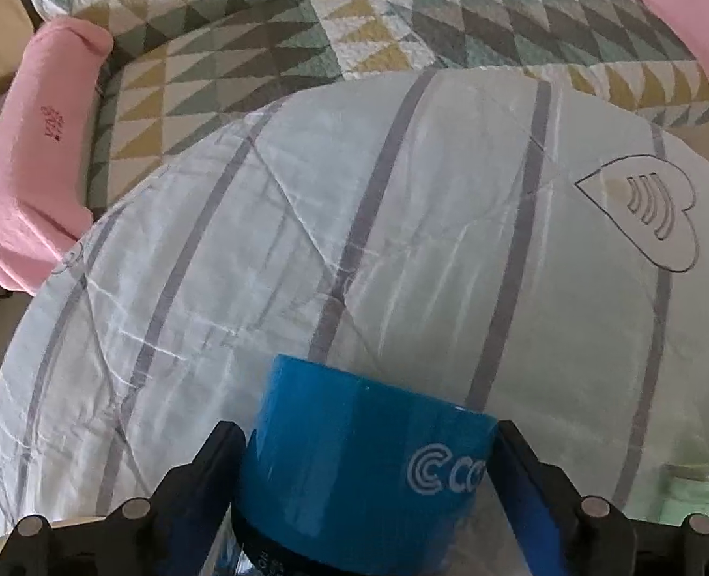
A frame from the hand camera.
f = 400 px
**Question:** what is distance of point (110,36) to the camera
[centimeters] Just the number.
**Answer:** 67.4

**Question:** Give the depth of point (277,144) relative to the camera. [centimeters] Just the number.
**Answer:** 17.1

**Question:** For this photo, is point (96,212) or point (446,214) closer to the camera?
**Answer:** point (446,214)

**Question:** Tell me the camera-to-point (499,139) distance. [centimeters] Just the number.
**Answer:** 15.9

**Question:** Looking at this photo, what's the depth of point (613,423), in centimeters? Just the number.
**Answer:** 11.9

